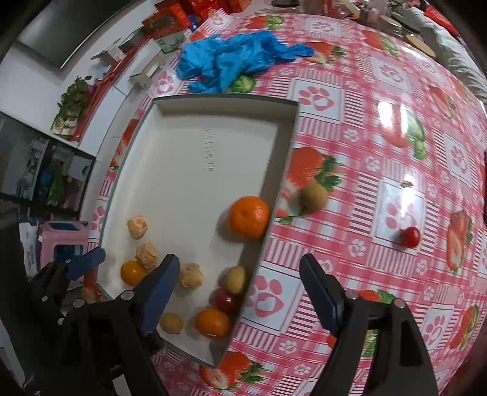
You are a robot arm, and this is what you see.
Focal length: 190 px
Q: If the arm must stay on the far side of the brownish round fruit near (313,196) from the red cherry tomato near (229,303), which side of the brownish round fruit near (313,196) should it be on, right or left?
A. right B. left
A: A
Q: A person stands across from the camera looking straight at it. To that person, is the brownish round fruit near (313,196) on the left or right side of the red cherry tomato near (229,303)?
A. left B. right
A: A
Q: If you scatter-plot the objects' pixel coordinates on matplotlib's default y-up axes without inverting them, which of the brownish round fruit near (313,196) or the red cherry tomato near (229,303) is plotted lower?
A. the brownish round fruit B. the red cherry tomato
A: A
